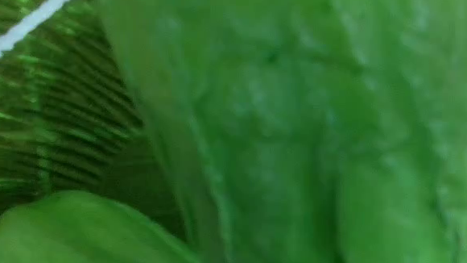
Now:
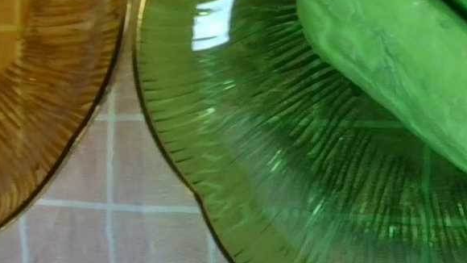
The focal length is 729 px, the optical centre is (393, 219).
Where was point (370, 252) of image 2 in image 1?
out of view
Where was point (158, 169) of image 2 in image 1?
out of view
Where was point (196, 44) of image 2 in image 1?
out of view
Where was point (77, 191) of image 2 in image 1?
out of view
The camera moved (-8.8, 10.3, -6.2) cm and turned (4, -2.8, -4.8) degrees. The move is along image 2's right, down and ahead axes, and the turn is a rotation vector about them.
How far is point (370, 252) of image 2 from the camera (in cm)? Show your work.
Match in image 1: out of view, so can't triangulate
Depth ≈ 30.3 cm
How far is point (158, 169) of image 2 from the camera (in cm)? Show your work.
Match in image 1: out of view, so can't triangulate
Depth ≈ 32.5 cm
